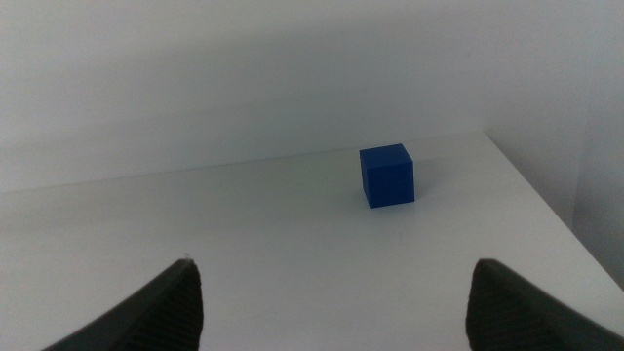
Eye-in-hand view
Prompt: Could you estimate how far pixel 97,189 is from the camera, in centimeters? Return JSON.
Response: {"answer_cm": 63.9}

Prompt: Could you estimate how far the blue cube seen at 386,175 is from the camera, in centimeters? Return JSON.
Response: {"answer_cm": 46.9}

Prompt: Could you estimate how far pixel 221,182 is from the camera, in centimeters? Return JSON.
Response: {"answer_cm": 60.7}

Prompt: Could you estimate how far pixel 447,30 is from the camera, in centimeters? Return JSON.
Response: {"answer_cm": 57.8}

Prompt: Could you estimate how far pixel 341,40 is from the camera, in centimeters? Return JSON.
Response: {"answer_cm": 58.5}

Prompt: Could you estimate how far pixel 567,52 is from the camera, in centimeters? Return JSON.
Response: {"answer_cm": 58.6}

